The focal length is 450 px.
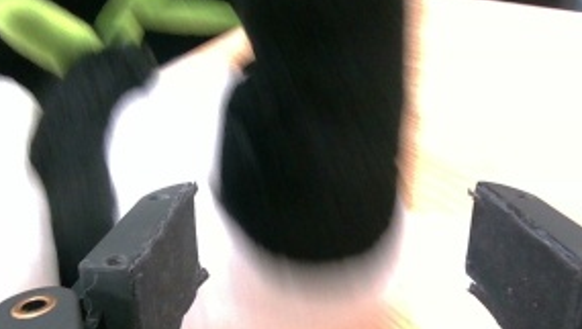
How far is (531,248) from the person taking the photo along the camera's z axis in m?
0.078

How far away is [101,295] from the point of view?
66mm

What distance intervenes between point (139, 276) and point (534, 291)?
6.7cm

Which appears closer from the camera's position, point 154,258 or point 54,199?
point 154,258

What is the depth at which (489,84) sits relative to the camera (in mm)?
316

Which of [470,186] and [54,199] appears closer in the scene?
[54,199]

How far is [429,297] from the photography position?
0.201 m

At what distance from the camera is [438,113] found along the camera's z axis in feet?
1.011

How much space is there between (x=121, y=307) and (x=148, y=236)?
0.013 meters

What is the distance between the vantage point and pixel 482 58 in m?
0.345

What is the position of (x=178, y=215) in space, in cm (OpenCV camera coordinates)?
(-2.2, 1.0, 8.7)

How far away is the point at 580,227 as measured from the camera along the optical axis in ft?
0.253

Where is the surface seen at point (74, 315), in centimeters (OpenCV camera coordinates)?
(-3.0, 2.1, 6.2)

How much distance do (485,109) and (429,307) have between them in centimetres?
15.7

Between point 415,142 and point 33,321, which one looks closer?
point 33,321

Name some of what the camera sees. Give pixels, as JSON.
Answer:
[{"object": "black leg", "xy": [315, 115]}]

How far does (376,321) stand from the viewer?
0.655ft

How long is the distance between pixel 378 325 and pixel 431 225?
2.54 inches
